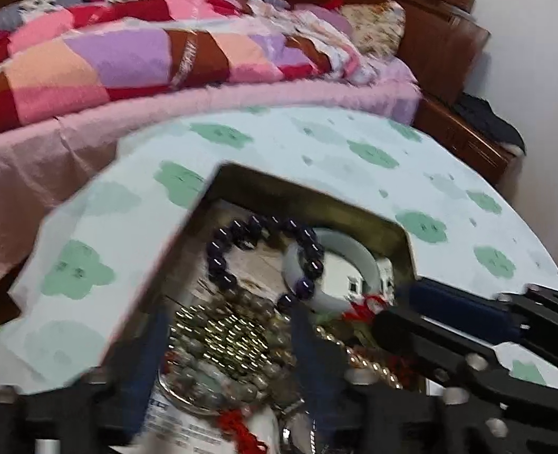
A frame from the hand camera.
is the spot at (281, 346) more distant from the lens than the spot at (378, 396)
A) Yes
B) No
A)
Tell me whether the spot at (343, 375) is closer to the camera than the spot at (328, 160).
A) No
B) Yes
B)
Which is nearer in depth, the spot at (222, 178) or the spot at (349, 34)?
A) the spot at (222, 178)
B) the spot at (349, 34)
A)
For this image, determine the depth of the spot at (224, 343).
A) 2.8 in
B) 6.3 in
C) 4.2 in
B)
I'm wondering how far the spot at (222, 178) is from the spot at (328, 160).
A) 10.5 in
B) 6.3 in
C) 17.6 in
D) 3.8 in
B)
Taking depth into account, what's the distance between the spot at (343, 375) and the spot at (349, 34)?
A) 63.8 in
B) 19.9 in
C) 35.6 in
A)
